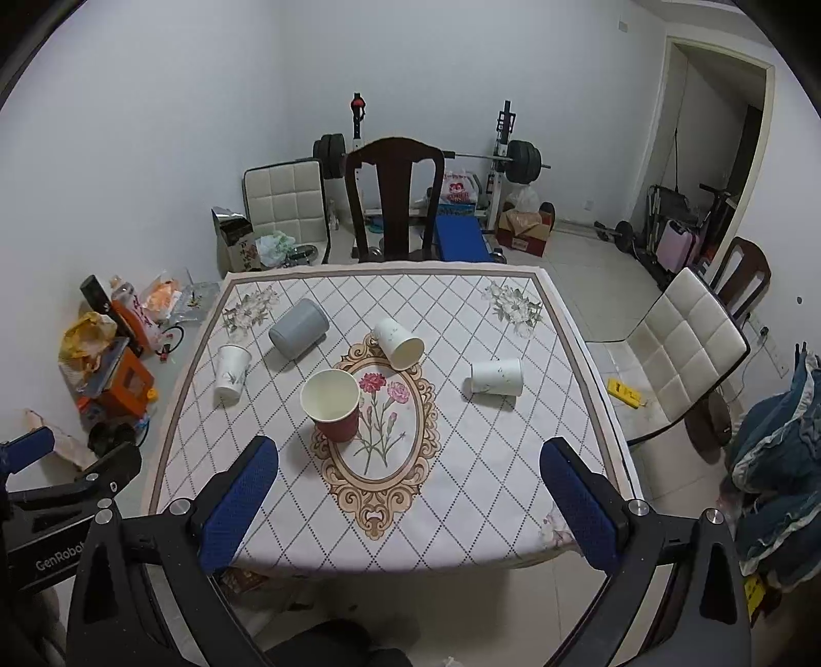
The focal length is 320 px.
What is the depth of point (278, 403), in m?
0.54
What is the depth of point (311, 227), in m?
1.40
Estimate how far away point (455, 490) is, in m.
0.45
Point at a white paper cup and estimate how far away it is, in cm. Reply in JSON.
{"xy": [495, 377], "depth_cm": 52.2}
